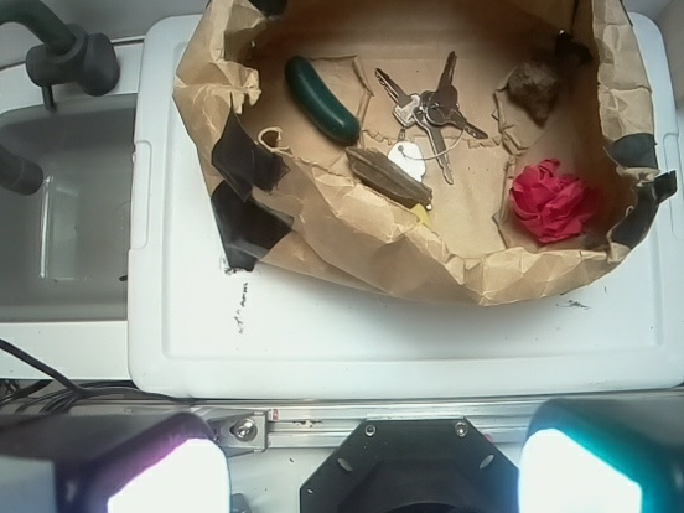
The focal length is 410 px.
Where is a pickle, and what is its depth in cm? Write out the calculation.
Location: (322, 99)
Edge pixels: (286, 63), (354, 143)
Apparent span = √((354 - 286)² + (143 - 63)²) = 105 px
Physical span ≈ 7.5 cm
Distance = focal length × physical span / apparent span = 410 × 7.5 / 105 = 29.3 cm
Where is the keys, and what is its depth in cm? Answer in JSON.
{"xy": [428, 112], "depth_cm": 29.6}
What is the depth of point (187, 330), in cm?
28.8
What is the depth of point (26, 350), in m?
0.296
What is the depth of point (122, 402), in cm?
29.0
